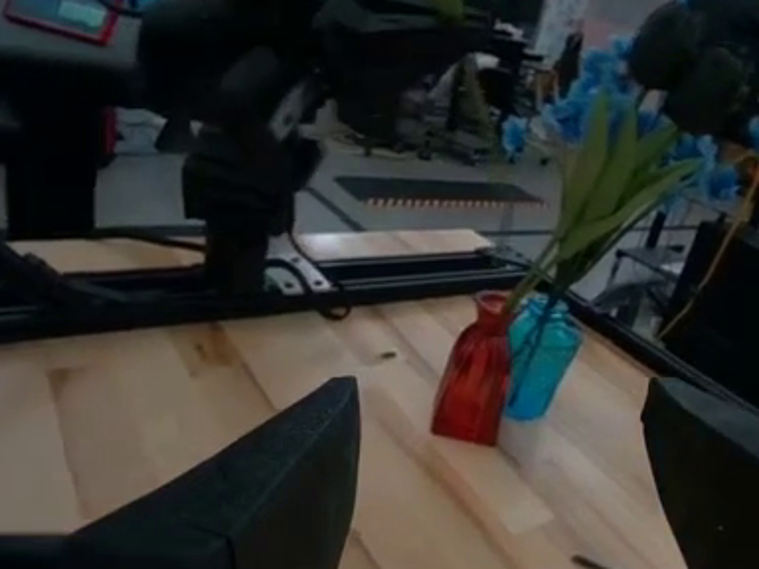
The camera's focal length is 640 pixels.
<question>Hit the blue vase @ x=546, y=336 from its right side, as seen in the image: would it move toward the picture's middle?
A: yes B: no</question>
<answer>A: yes</answer>
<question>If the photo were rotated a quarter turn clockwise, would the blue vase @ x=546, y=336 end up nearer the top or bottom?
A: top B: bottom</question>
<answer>B: bottom</answer>
